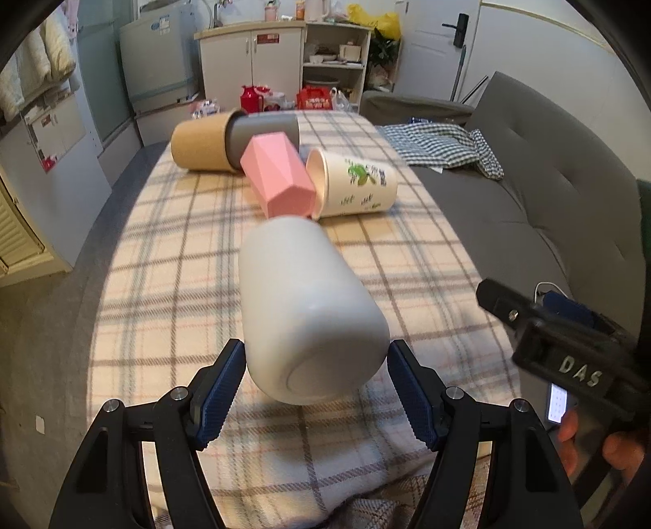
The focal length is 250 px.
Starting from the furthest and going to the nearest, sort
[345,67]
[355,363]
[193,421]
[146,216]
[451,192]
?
[345,67] > [451,192] > [146,216] > [355,363] > [193,421]

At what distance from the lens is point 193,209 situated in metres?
0.258

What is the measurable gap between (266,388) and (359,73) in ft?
7.127

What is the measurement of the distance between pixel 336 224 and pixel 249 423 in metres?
0.199

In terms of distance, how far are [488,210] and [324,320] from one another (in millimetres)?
794

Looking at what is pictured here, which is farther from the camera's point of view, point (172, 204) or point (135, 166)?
point (135, 166)

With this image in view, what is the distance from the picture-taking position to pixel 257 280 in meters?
0.123

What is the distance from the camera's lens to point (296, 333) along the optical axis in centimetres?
9.4

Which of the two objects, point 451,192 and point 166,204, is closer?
point 166,204

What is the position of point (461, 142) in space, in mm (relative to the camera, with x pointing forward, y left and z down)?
(817, -542, -491)

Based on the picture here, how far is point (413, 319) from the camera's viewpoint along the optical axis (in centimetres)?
19.9

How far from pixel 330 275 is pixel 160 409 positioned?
8.8cm

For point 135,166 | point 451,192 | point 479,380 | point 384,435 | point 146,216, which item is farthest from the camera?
point 135,166

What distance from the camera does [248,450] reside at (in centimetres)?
12.7

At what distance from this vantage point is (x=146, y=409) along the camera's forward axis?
62 millimetres

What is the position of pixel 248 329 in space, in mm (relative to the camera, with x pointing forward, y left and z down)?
(109, 35, 29)

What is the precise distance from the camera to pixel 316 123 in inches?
16.70

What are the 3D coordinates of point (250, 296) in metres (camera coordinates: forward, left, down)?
(0.120, 0.037, 0.015)

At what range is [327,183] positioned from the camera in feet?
0.687

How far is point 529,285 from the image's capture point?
500 millimetres

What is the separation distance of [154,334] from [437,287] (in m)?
0.255

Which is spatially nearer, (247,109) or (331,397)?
(331,397)

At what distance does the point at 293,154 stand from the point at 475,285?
0.230 metres
